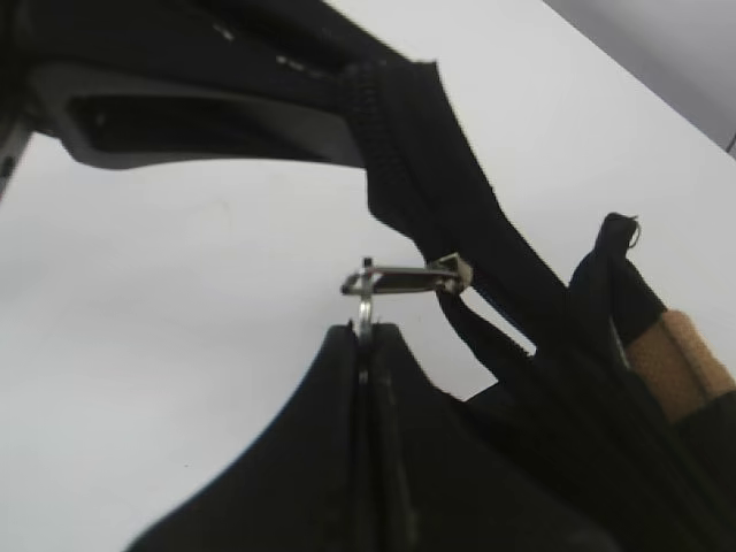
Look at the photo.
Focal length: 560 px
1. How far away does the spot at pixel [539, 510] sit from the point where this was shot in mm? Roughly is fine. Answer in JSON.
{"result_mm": 61}
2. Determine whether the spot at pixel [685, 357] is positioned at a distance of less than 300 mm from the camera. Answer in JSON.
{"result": true}
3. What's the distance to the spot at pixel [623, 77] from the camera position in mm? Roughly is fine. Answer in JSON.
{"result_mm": 437}
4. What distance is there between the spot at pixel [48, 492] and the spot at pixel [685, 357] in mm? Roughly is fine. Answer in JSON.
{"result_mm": 322}
